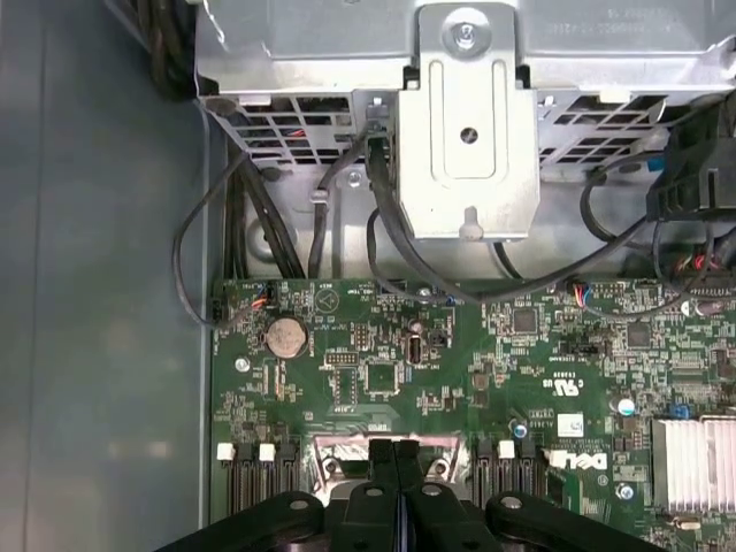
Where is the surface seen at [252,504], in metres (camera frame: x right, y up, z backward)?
(-0.056, -0.112, -0.227)

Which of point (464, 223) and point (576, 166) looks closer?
point (464, 223)

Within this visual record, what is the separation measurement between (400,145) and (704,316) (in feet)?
0.622

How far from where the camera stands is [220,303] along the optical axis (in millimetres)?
232

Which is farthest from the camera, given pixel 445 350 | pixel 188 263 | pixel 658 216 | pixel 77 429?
pixel 445 350

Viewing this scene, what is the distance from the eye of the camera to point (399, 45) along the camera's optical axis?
161mm

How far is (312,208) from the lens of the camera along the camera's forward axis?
0.852 feet

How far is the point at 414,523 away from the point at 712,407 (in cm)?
20.8

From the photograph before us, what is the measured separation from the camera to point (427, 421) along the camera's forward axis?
23.3 cm

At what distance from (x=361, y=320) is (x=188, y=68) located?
0.137 meters

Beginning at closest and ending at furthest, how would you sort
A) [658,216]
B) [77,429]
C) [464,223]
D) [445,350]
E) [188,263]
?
1. [77,429]
2. [464,223]
3. [658,216]
4. [188,263]
5. [445,350]

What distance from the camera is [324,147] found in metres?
0.222

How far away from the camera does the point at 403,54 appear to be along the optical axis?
16.1 cm

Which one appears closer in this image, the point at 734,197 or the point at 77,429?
the point at 77,429

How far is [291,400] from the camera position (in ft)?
0.773

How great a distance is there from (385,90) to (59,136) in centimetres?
10.3

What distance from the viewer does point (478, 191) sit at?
156 millimetres

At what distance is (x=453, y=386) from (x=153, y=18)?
0.202 meters

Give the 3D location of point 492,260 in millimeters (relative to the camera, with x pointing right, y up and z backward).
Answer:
(70, 11, -249)

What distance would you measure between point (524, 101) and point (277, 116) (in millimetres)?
95

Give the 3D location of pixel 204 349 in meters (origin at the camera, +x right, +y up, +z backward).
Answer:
(-0.082, -0.034, -0.231)

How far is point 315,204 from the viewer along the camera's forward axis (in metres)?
0.255

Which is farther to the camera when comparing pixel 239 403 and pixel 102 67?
pixel 239 403
